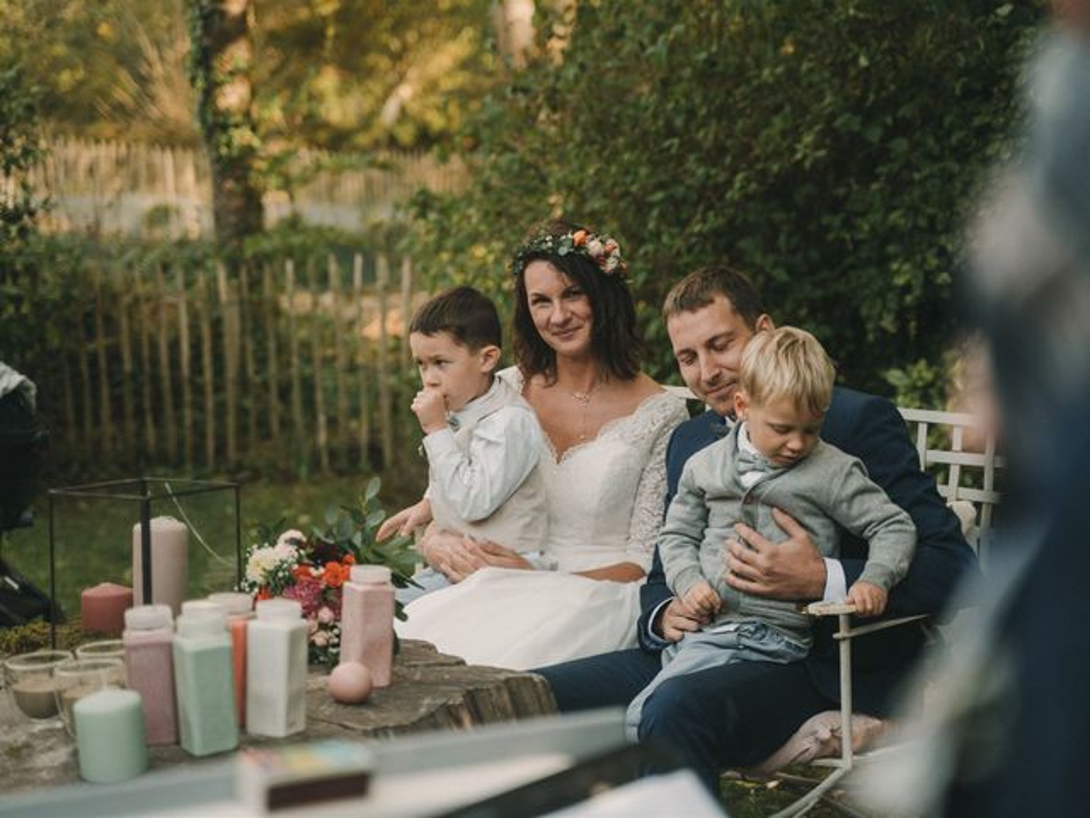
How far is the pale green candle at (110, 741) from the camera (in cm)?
209.8
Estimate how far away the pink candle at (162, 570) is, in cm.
262.5
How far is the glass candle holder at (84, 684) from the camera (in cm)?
226.4
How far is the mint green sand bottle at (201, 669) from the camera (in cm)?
216.8
